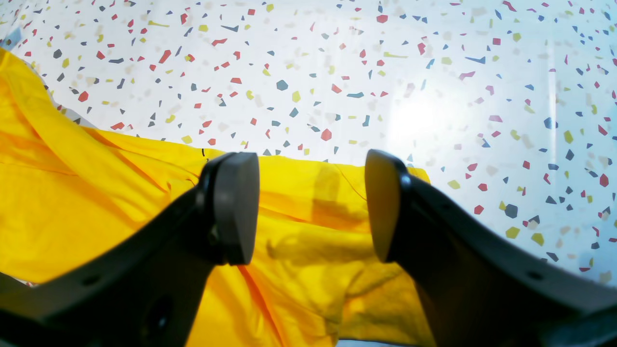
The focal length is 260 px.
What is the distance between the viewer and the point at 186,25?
346 mm

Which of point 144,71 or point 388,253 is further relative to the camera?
point 144,71

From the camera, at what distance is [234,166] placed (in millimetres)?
87

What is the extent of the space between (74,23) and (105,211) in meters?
0.27

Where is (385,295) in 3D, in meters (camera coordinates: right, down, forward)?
(0.077, 0.121, 0.263)

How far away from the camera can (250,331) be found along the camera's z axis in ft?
0.86

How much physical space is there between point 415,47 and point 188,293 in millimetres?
349

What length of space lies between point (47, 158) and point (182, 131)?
159 mm

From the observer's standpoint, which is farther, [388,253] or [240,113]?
[240,113]

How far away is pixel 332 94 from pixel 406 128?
3.73 inches

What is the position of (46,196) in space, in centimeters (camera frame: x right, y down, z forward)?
(-30.0, 2.6, 29.7)

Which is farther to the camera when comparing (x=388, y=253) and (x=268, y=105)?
(x=268, y=105)

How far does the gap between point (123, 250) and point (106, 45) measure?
0.40 m

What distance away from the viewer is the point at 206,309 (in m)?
0.27

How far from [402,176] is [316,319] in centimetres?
21.9

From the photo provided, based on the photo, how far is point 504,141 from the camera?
0.29m

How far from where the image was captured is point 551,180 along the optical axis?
0.28 meters

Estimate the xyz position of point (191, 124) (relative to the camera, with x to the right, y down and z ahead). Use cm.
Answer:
(-14.1, -6.0, 31.8)

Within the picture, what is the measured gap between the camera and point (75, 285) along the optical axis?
0.168 ft

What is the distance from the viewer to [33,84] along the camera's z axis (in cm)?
32.7

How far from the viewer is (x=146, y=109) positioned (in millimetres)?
323
